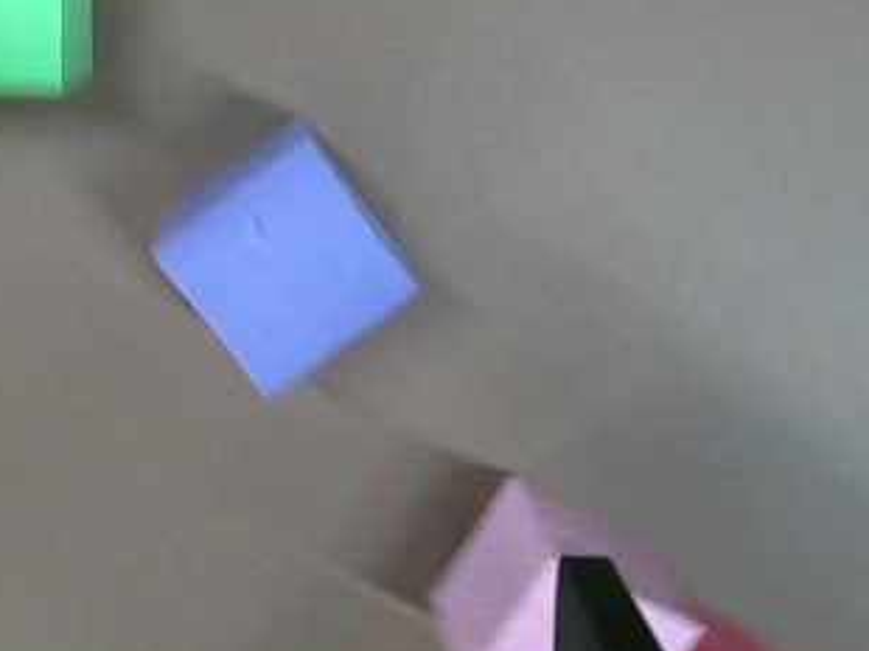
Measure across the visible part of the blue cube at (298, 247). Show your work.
True size ≈ 6.0 cm
Opposite edges: (203, 319), (360, 202)
Size in pixels = sqrt((360 - 203)^2 + (319 - 202)^2) = 196 px
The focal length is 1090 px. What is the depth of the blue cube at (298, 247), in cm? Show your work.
Depth = focal length * true size / size in pixels = 1090 * 6.0 / 196 = 33.4 cm
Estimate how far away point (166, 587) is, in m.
0.422
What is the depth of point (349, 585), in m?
0.425
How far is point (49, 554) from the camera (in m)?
0.417
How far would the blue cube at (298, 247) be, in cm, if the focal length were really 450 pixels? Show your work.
Depth = focal length * true size / size in pixels = 450 * 6.0 / 196 = 13.8 cm
